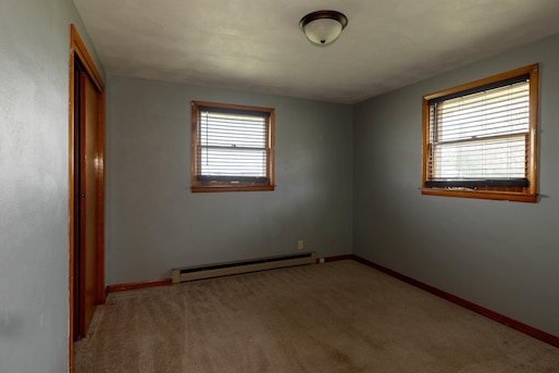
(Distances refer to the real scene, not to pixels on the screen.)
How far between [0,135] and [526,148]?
135 inches

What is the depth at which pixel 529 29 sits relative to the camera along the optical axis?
7.59 feet

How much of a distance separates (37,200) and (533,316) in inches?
139

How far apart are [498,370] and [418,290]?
4.82 ft

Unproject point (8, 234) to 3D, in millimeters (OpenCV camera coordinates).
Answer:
(-978, 172, 1170)

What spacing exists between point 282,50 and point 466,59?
1.78 meters

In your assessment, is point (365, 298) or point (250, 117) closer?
point (365, 298)

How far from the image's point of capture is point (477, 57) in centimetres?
288

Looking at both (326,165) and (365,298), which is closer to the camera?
(365,298)

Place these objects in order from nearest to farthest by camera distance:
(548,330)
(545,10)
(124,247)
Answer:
(545,10) < (548,330) < (124,247)

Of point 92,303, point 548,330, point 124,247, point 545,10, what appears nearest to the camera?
point 545,10

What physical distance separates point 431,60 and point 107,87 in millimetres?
3439

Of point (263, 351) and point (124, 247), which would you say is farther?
point (124, 247)

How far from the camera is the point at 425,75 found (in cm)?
342

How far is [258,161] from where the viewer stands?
4337 mm

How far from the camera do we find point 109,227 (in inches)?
142

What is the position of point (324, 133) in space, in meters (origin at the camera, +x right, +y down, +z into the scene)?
(0.69, -0.81, 4.71)

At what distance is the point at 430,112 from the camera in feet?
11.6

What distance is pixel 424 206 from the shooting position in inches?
142

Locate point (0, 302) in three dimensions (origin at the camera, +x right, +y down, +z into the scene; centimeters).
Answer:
(-96, 40, 112)

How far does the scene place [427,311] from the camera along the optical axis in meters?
3.02

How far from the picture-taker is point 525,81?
8.57 feet

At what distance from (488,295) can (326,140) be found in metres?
2.80
